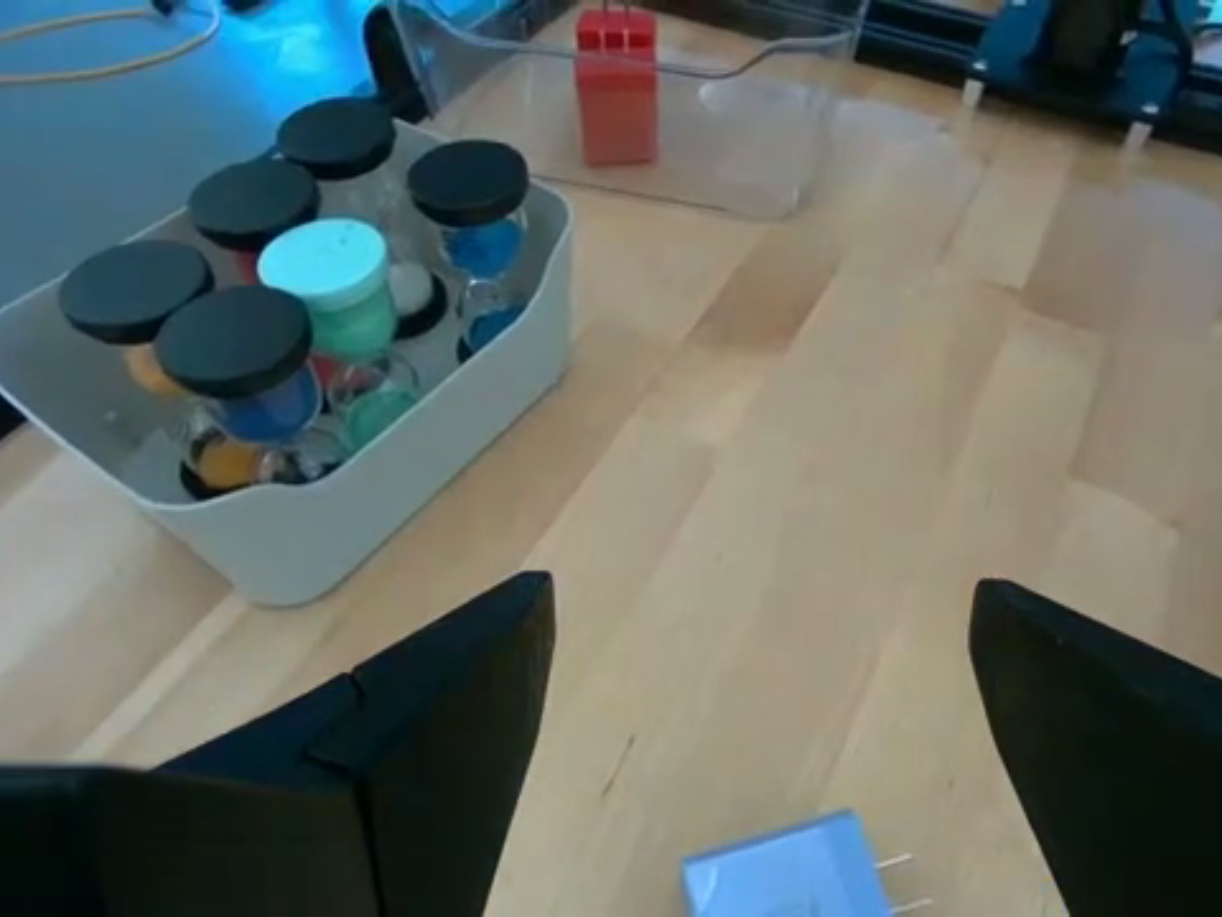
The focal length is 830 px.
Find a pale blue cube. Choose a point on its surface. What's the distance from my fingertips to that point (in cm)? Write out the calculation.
Where the fingertips would meet: at (758, 610), depth ≈ 11.0 cm
Pale blue cube: at (790, 874), depth ≈ 23.7 cm
Forward = object depth − fingertip depth = 23.7 − 11.0 = 12.7 cm
Right of the fingertips ≈ 2.1 cm
Down from the fingertips ≈ 9.9 cm
Distance = √(forward² + right² + down²) = √(12.7² + 2.1² + 9.9²) = 16.2 cm
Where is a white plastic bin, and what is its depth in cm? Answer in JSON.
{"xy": [370, 459], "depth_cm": 29.6}
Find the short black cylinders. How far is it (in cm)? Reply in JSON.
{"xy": [243, 329], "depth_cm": 26.4}
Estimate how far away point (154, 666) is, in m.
0.301
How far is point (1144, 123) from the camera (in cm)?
50.6
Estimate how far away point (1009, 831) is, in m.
0.272
